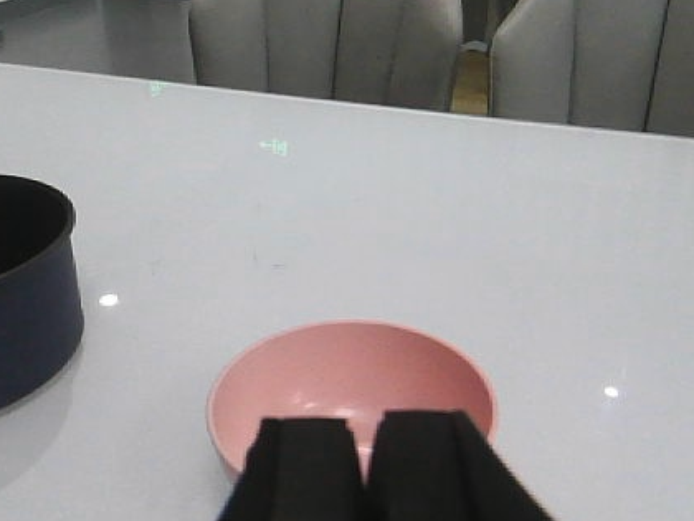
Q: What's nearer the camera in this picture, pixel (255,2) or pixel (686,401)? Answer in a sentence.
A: Depth-wise, of pixel (255,2) and pixel (686,401), the nearer is pixel (686,401).
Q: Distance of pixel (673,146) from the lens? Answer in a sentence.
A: From the viewpoint of this photo, pixel (673,146) is 83.4 cm away.
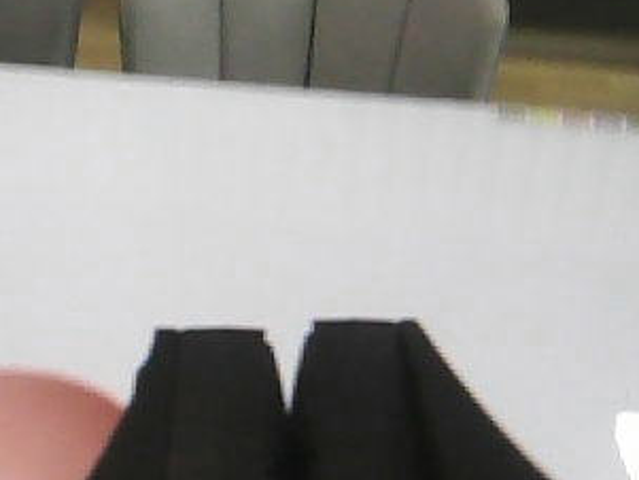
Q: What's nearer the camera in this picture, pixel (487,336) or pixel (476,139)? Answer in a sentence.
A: Depth-wise, of pixel (487,336) and pixel (476,139), the nearer is pixel (487,336).
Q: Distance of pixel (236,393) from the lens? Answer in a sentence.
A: From the viewpoint of this photo, pixel (236,393) is 10.4 cm away.
